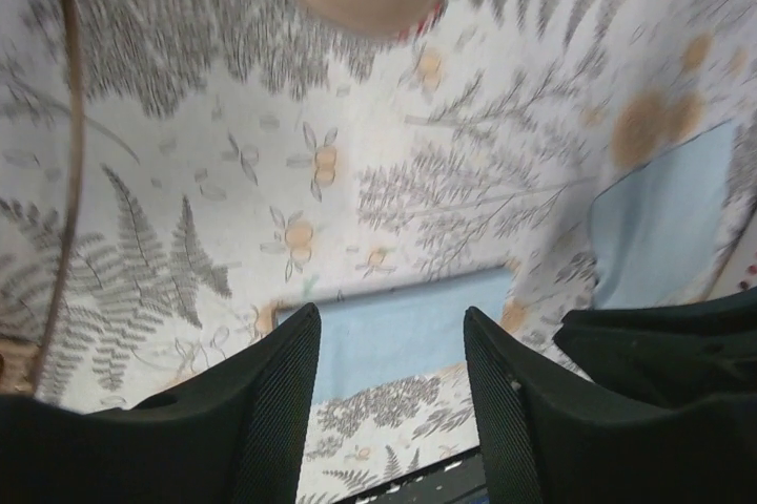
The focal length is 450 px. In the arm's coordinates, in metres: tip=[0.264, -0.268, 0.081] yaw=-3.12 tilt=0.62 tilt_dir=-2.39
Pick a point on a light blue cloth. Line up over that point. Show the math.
Light blue cloth: at (392, 331)
Spot straight below the gripper: (319, 231)
Offset right in the image ≈ 0.036 m
Offset up in the image ≈ -0.068 m
Image right, in the arm's axes = (cos(yaw), sin(yaw)) = (cos(-3.12), sin(-3.12)) = (-1.000, -0.022)
Image up, in the arm's axes = (-sin(yaw), cos(yaw)) = (0.022, -1.000)
Move = offset right × image right + offset up × image up = 0.036 × (-1.000, -0.022) + (-0.068) × (0.022, -1.000) = (-0.037, 0.067) m
Goal = tip + move = (0.264, -0.268) + (-0.037, 0.067) = (0.227, -0.201) m
Distance to move = √((-0.037)² + 0.067²) = 0.077 m
Already lined up (within 0.02 m)? 0.077 ≥ 0.02, so no
